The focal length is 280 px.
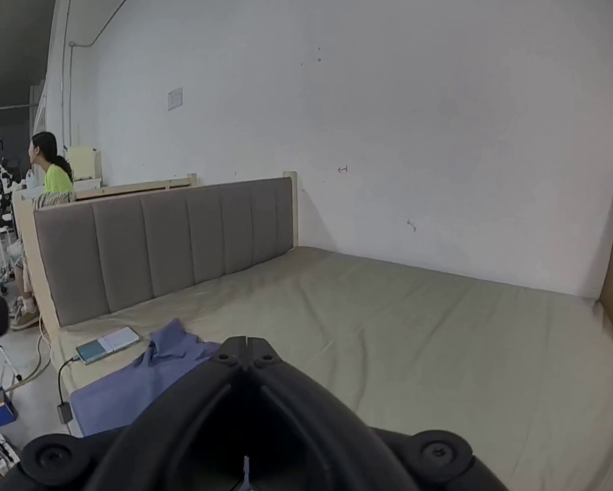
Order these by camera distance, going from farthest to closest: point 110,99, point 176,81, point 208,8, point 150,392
1. point 110,99
2. point 176,81
3. point 208,8
4. point 150,392

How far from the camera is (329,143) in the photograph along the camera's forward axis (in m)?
1.277

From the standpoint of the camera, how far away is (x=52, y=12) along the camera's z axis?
7.395 ft

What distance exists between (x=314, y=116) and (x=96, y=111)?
145.72 inches

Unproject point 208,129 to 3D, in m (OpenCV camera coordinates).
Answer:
(-0.645, -0.790, 1.692)

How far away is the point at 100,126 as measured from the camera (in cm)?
287.4

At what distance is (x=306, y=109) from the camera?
1286 millimetres

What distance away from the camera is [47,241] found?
0.508m

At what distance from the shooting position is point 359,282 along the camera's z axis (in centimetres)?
100.9

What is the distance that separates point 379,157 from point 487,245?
58.6cm

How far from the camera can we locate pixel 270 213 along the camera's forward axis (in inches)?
49.66

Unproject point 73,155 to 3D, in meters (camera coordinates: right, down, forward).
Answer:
(-2.943, -1.146, 2.567)

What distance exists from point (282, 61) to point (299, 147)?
1.616 ft

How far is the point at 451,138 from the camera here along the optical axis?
98.2 cm

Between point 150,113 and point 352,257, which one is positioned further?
point 150,113

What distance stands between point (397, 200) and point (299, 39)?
3.086 ft

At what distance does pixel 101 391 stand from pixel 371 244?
116.1 cm

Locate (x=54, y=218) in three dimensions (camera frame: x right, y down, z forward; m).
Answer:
(-0.646, -0.061, 0.514)

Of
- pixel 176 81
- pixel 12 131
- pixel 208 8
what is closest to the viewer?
pixel 208 8

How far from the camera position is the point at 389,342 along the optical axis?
2.155 ft

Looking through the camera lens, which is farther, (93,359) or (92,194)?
(92,194)

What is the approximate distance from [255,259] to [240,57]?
121.9 cm

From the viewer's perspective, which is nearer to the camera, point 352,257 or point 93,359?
point 93,359
